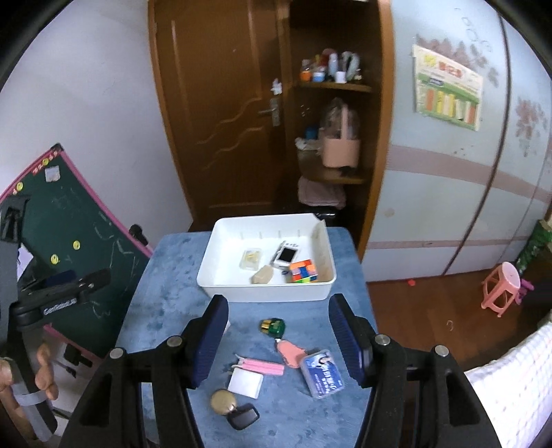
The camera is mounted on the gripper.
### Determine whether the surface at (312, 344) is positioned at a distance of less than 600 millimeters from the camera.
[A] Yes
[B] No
[A]

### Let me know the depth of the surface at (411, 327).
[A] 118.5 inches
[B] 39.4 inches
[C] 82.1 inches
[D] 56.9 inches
[B]

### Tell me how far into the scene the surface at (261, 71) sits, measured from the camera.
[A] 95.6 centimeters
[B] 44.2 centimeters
[A]

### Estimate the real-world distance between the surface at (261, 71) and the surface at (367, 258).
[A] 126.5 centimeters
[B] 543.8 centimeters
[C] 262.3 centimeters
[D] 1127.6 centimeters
[A]

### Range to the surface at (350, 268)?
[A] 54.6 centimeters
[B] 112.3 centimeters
[A]

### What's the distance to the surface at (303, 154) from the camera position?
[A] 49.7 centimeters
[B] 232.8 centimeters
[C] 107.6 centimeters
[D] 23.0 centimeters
[C]

